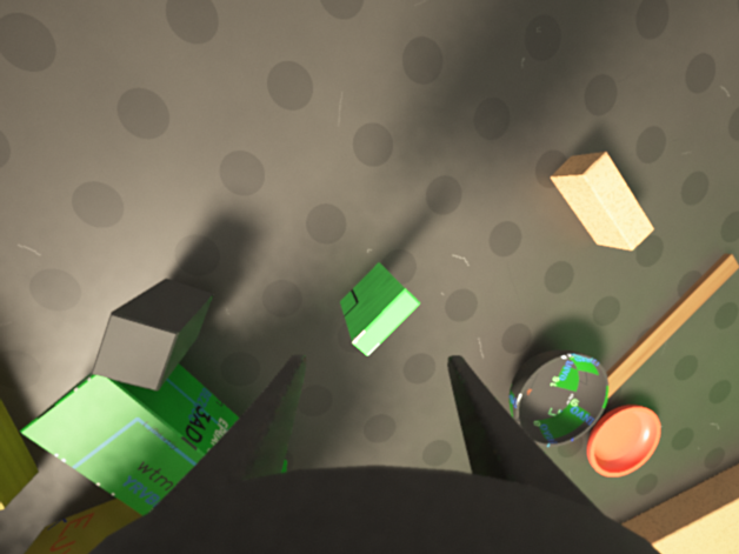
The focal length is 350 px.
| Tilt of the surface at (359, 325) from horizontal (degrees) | 90 |
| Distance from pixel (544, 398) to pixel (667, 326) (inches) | 4.1 |
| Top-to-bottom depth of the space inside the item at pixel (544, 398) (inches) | 0.7 |
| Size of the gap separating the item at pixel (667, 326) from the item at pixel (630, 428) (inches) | 0.3 |
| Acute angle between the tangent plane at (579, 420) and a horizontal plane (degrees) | 76 |
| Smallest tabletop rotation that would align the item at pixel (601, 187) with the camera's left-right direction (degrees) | 45 |
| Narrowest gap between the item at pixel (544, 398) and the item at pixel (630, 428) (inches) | 1.0 |
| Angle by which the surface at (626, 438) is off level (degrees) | 0 |
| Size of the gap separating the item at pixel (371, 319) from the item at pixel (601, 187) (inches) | 4.4 |
